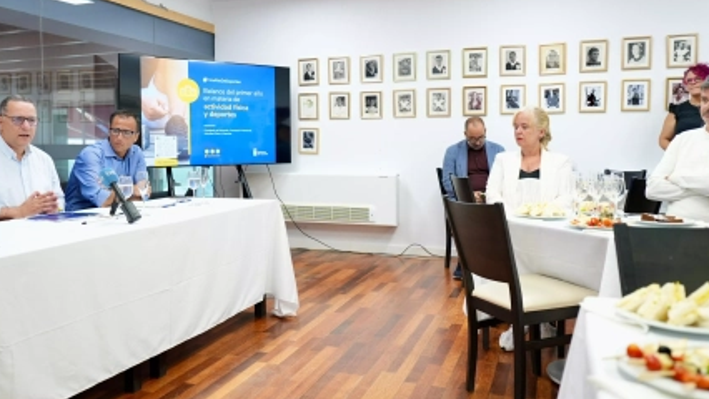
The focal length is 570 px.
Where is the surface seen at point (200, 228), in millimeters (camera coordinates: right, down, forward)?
(-829, 154, 3054)

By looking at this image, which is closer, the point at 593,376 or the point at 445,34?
the point at 593,376

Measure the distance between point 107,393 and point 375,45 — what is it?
4494 mm

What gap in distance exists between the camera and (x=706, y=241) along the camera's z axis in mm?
1665

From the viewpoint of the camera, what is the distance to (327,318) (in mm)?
3922

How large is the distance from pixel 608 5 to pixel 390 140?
244 cm

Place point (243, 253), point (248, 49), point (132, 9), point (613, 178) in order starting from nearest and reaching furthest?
point (613, 178)
point (243, 253)
point (132, 9)
point (248, 49)

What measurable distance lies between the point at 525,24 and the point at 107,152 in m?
4.01

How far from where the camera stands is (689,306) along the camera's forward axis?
1139mm

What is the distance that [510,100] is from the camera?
18.7 feet

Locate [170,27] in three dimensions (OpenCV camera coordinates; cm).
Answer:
(-197, -185, 600)

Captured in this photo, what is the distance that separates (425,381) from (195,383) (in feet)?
3.74

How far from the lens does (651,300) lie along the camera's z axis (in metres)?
1.21

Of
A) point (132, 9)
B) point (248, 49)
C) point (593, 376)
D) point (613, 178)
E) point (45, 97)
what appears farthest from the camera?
point (248, 49)

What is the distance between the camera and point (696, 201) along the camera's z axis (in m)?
2.76

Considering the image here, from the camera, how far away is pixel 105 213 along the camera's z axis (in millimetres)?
3060

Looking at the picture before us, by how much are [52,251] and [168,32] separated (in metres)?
4.36

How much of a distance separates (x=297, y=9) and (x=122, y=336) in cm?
469

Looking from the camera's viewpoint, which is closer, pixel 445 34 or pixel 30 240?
pixel 30 240

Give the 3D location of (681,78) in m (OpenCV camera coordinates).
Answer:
(2.88, -1.07, 5.11)

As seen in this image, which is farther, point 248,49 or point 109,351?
point 248,49

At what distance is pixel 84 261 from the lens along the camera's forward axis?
7.68 feet

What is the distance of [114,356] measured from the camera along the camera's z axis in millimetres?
2544
